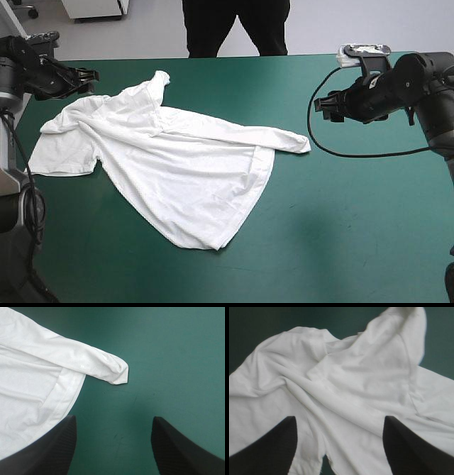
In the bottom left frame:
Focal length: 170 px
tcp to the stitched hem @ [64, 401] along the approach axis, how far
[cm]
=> Around 22.7 cm.
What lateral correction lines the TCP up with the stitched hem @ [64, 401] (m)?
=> 0.102 m to the left.
